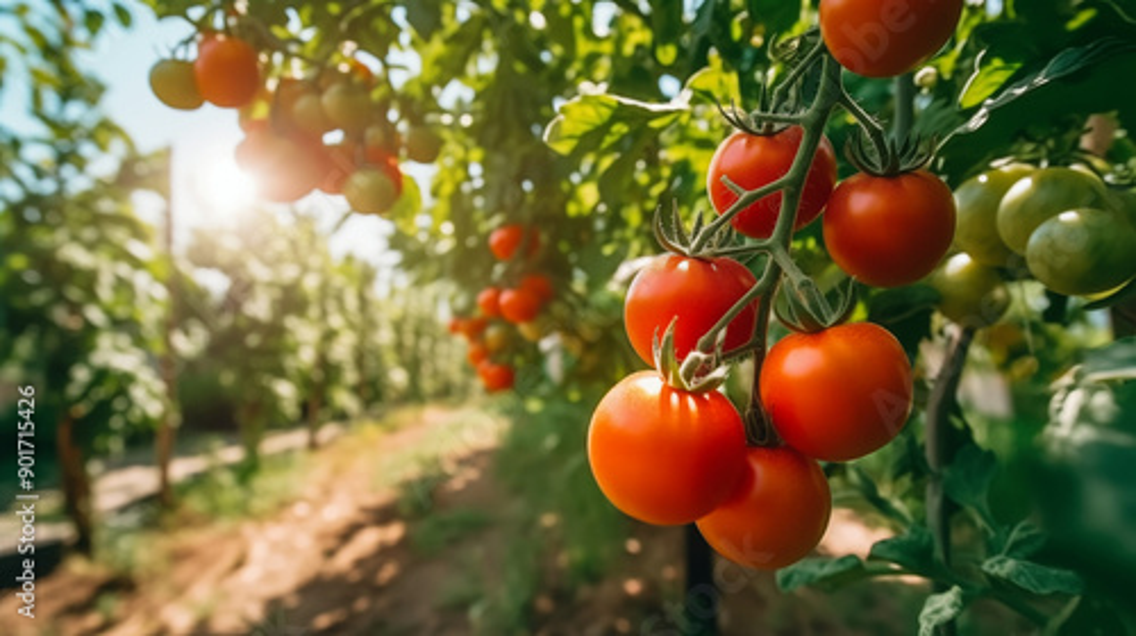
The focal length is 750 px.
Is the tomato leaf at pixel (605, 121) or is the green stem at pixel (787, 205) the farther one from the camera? the tomato leaf
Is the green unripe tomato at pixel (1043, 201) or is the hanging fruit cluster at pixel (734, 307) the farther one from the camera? the green unripe tomato
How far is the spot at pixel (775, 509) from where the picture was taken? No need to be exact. 29 centimetres
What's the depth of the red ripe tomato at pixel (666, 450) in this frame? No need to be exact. 28 centimetres
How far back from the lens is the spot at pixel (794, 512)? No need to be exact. 29 centimetres
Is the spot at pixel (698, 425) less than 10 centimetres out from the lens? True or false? false
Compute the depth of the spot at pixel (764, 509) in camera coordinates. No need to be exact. 30 centimetres
